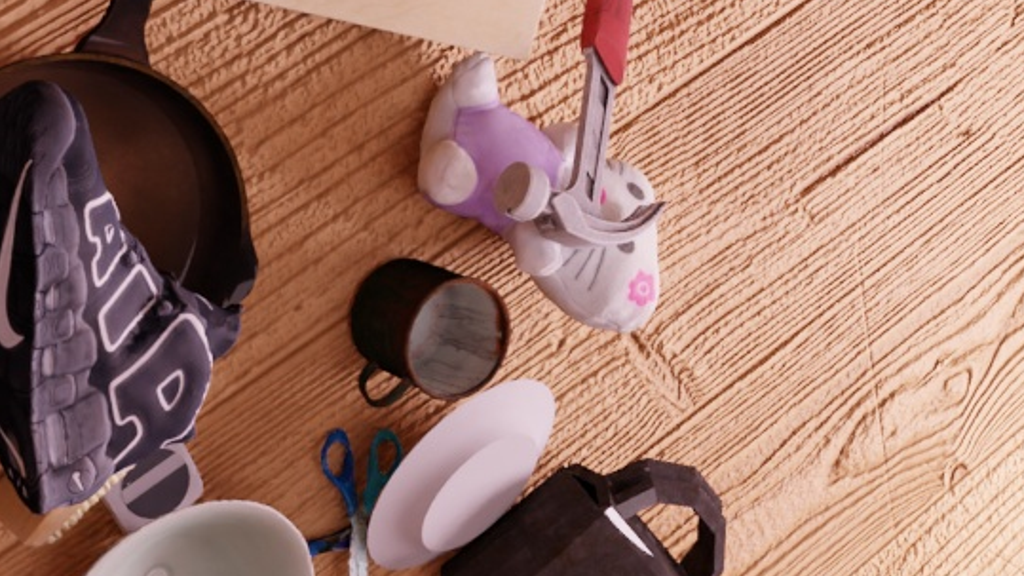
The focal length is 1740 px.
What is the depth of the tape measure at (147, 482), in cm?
113.6
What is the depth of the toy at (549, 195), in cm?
120.3
